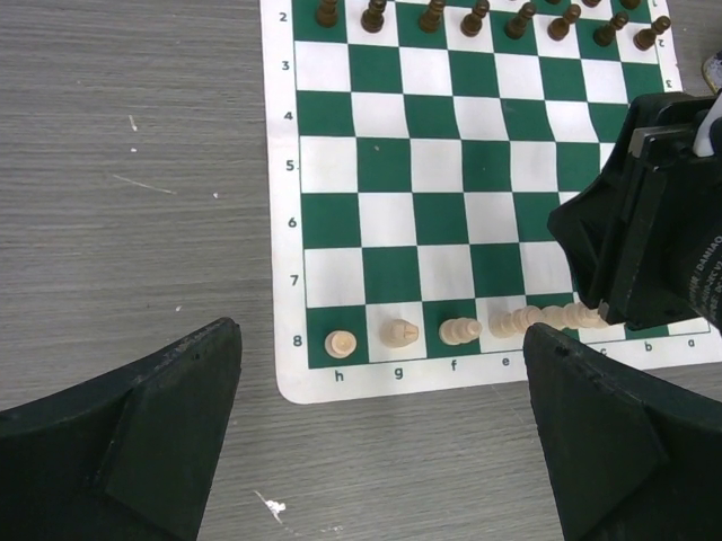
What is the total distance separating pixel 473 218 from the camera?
33.1cm

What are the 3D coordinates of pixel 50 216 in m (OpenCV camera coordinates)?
(-0.178, -0.031, 0.289)

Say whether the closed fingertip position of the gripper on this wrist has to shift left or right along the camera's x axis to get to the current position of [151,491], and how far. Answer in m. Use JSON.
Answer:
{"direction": "left", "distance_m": 0.047}

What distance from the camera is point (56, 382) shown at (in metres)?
0.273

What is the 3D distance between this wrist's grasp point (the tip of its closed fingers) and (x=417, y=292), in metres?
0.168

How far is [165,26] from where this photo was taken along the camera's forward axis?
12.70 inches

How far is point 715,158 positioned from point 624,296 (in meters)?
0.063

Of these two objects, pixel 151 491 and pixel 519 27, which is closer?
pixel 151 491

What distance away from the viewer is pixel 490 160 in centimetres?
34.1

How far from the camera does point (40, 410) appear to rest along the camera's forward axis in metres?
0.081

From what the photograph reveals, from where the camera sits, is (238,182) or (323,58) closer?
(238,182)

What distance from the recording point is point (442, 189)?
1.086 feet

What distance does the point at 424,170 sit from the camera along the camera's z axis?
13.03 inches

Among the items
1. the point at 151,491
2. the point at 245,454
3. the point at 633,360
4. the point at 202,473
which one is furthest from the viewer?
the point at 633,360

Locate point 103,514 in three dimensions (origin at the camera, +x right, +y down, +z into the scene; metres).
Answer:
(-0.041, 0.039, 0.080)

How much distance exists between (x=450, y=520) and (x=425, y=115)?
26.5 centimetres

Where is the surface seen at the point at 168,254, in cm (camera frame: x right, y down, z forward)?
(-11.4, -1.0, 29.6)

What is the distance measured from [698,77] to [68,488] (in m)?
0.496

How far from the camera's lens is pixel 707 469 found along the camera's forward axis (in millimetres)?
61

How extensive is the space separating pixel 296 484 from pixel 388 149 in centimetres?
21.8

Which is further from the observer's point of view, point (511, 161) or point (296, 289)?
point (511, 161)

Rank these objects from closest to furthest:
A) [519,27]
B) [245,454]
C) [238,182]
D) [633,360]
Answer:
[245,454]
[238,182]
[633,360]
[519,27]

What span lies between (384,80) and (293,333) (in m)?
0.184

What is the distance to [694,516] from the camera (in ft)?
0.210

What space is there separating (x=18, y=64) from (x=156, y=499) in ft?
1.028

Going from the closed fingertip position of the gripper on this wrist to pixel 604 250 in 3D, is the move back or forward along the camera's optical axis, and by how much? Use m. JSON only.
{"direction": "forward", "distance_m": 0.063}

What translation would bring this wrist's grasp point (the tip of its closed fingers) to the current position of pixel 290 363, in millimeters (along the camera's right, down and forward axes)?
(-48, 37, 144)
